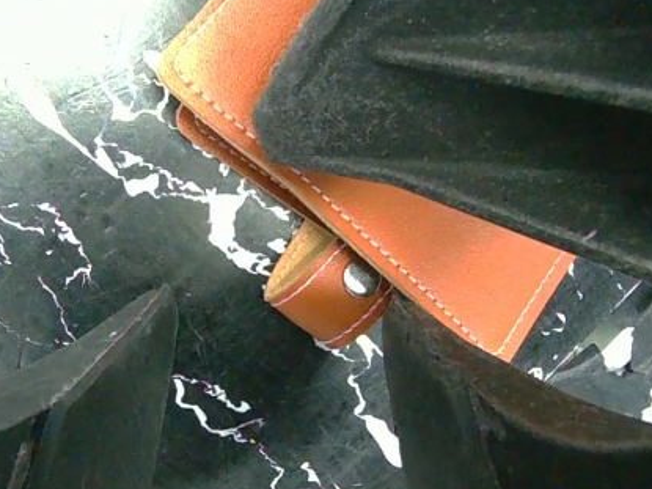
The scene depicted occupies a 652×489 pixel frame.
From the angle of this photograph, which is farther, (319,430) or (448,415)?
(319,430)

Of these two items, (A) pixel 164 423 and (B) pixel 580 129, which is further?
(A) pixel 164 423

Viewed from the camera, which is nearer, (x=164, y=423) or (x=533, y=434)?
(x=533, y=434)

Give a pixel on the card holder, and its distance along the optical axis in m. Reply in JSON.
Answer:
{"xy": [249, 24], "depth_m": 0.124}

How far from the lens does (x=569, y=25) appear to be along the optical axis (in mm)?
73

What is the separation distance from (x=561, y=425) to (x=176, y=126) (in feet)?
0.336

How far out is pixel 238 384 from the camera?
0.160 meters

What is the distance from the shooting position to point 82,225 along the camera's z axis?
0.453ft

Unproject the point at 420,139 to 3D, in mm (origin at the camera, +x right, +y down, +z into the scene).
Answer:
(14, -16, 96)

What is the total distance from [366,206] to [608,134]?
59 mm

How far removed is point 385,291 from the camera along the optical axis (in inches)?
5.77

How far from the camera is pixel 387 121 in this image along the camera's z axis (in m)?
0.097

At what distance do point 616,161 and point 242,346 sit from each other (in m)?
0.103

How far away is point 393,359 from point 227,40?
7.7cm

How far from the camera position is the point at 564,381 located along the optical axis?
198 mm

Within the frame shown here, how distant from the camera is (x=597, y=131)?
0.082 metres

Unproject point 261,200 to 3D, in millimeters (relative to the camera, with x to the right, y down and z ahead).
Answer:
(-16, -11, 151)

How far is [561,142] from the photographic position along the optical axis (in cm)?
8.5
